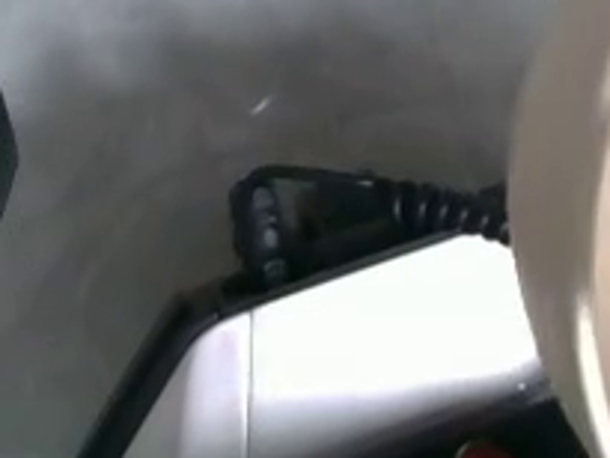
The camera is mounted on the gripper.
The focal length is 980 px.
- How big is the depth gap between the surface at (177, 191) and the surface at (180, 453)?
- About 20.7 cm.
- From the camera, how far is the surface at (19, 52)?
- About 63.1 cm.
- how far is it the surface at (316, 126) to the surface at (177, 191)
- About 10.9 cm.
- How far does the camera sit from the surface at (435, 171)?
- About 71.4 cm.
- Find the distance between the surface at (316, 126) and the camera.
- About 68.6 cm.
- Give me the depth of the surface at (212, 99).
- About 66.6 cm.
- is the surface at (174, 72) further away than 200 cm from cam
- No.
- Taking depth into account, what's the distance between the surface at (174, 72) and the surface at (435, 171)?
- About 20.5 cm.
